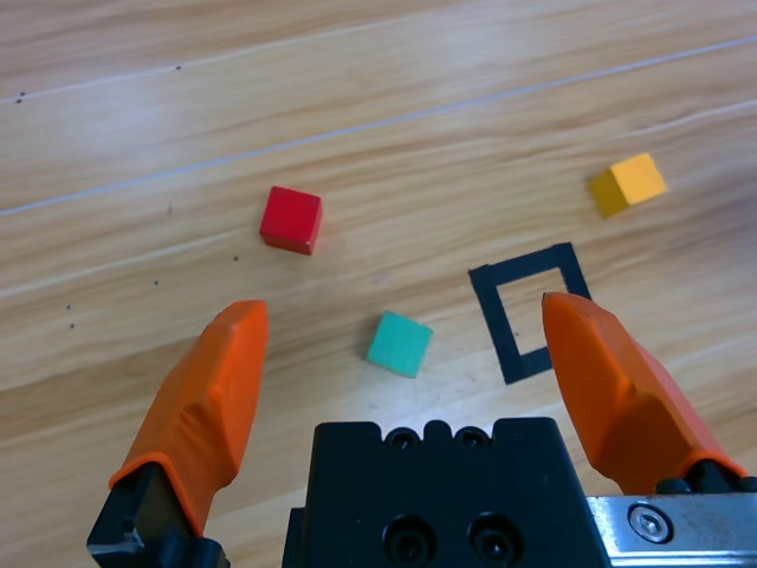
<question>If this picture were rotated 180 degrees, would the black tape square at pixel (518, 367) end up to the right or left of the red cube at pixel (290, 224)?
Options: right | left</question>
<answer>left</answer>
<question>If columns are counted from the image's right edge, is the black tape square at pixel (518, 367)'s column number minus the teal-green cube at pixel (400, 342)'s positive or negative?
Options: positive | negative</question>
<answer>negative</answer>
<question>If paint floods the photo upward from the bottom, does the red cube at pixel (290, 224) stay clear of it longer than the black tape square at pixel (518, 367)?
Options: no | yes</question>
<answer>yes</answer>
